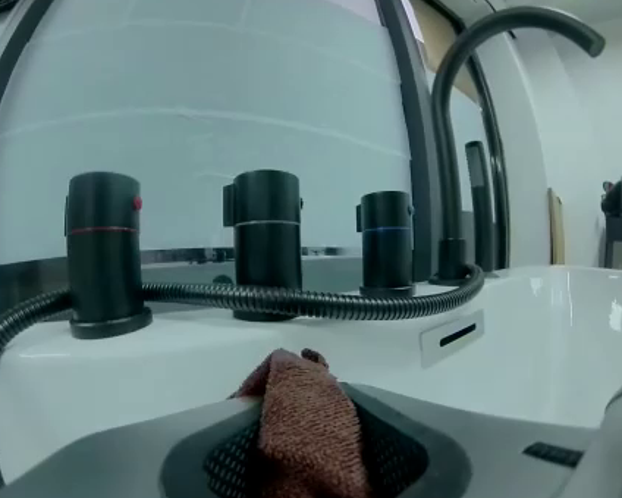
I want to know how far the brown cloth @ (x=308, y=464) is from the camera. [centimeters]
4.9 centimeters from the camera.
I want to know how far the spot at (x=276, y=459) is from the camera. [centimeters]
5.1 centimeters from the camera.
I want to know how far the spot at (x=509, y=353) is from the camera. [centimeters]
20.0 centimeters from the camera.
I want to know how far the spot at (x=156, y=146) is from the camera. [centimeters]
51.1 centimeters from the camera.
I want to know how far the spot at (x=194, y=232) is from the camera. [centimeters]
55.4 centimeters from the camera.
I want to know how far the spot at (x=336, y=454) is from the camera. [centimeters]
5.3 centimeters from the camera.
